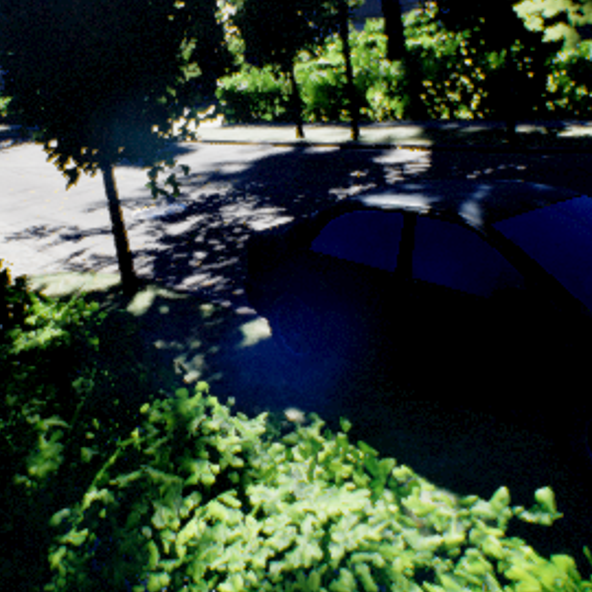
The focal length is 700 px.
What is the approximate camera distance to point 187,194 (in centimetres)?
1575

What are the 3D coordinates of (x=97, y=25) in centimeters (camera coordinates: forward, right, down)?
(728, -218, -298)

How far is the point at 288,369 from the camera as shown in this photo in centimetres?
674

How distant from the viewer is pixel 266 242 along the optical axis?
6.88m

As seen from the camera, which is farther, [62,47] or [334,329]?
[62,47]

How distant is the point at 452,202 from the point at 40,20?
472 centimetres

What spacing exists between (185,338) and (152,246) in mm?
4505

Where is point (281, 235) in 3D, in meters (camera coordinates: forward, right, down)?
(6.75, -0.16, -0.59)

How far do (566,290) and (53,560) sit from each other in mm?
3584

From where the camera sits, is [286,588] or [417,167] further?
[417,167]

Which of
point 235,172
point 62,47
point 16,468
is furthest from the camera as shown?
point 235,172

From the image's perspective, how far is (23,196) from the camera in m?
18.6

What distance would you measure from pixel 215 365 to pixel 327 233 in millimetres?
1808

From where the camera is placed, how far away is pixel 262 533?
2360mm

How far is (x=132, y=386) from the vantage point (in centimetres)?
322

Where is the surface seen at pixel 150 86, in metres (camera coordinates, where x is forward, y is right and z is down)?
(7.81, -1.70, -2.43)

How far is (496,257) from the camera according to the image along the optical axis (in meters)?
5.02

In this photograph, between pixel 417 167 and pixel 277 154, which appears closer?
pixel 417 167

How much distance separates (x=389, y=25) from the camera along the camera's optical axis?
2451 cm

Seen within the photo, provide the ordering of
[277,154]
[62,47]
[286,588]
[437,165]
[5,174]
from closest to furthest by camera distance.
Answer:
[286,588] < [62,47] < [437,165] < [277,154] < [5,174]

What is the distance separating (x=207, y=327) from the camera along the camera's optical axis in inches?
312

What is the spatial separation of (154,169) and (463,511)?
8091 mm

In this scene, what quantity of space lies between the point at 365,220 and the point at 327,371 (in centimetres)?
151
